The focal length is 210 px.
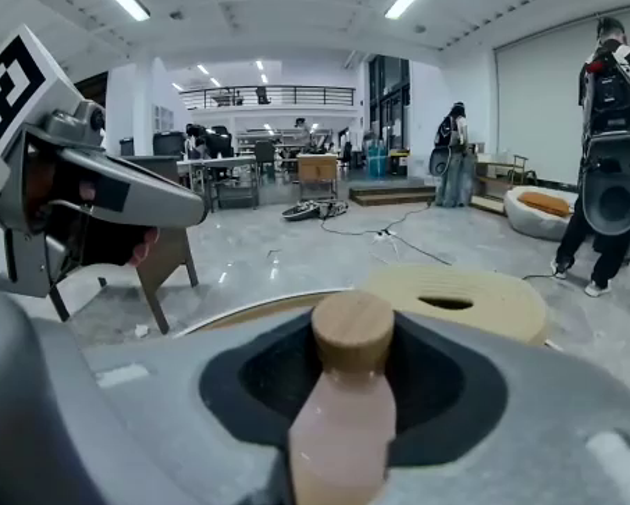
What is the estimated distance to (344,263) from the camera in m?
1.519

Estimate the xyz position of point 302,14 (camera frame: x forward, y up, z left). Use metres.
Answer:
(1.888, 3.479, 0.377)

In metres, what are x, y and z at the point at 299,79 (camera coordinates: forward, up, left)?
(6.784, 7.003, 0.908)

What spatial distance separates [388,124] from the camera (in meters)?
5.848

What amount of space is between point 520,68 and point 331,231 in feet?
12.416

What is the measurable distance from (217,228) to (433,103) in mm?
4864

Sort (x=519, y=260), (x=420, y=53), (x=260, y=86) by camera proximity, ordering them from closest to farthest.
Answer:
(x=519, y=260) → (x=420, y=53) → (x=260, y=86)

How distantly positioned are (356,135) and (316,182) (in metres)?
6.181

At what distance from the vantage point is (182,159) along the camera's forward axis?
2992 mm

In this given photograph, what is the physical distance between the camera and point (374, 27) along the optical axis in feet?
6.765

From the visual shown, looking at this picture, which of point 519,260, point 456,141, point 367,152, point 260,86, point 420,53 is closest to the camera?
point 519,260

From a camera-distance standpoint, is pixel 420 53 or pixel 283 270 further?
pixel 420 53

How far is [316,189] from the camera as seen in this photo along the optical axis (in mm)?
3492

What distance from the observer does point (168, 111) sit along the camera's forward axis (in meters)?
4.213

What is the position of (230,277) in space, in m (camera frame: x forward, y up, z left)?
(1.437, -0.182, 0.580)

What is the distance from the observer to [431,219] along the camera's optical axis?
2.275 meters

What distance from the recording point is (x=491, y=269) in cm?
115.6

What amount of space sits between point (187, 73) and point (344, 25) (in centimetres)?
787.3

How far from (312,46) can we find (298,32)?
370 millimetres

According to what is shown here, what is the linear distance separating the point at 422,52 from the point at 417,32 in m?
1.298

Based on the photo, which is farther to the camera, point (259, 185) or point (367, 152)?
point (367, 152)

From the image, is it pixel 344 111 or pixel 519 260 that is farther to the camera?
pixel 344 111

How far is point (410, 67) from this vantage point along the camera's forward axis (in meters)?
3.596
